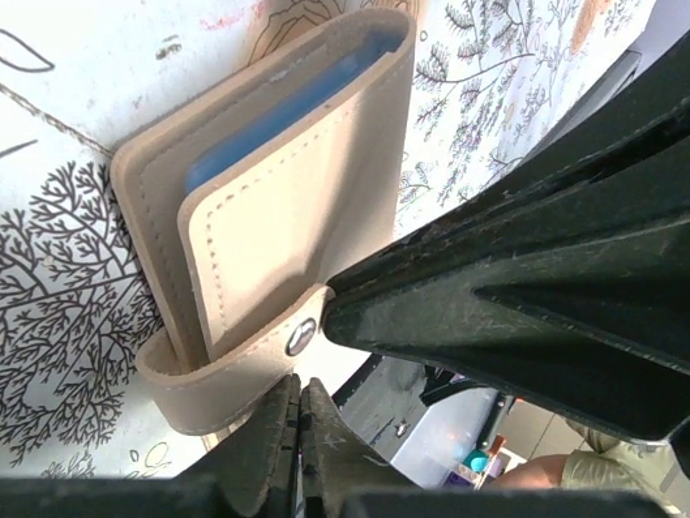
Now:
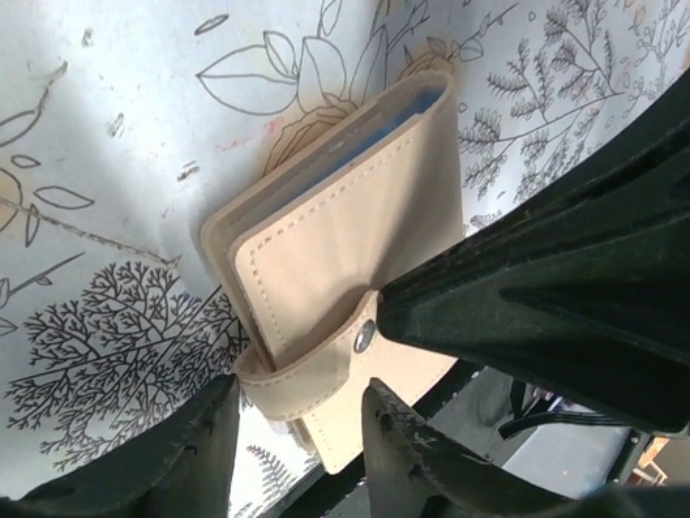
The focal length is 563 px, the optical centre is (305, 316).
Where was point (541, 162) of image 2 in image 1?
[472, 113]
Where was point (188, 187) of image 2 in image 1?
[166, 70]
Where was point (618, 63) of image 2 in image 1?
[534, 21]
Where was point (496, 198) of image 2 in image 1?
[437, 145]
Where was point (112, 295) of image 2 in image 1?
[68, 208]
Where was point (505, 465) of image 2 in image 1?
[412, 431]
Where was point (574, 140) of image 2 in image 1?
[496, 95]
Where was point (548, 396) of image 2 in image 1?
hidden
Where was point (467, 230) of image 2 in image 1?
[411, 177]
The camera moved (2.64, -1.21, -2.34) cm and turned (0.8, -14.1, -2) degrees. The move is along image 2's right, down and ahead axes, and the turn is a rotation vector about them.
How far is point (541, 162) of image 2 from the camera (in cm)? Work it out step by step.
Match in image 1: (472, 113)
Lens distortion: small
Without the rotation = (472, 113) rotated by (-0.8, 14.1, 2) degrees = (645, 108)
Shift in x = 645 - 541 = 104 px
Pixels from centre = 645 - 305 = 340 px
Depth = (focal length · move right - pixels from centre · move ahead) / shift = (563 · 2.64 - 340 · (-2.34)) / 104 = (1486.32 - (-795.6)) / 104 = 2281.92 / 104 = 21.9 cm
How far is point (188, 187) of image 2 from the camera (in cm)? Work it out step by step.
Match in image 1: (166, 70)
Lens distortion: small
Without the rotation = (166, 70) rotated by (-0.8, 14.1, 2) degrees = (316, 84)
Shift in x = 316 - 188 = 128 px
Pixels from centre = 316 - 305 = 11 px
Depth = (focal length · move right - pixels from centre · move ahead) / shift = (563 · 2.64 - 11 · (-2.34)) / 128 = (1486.32 - (-25.74)) / 128 = 1512.06 / 128 = 11.8 cm
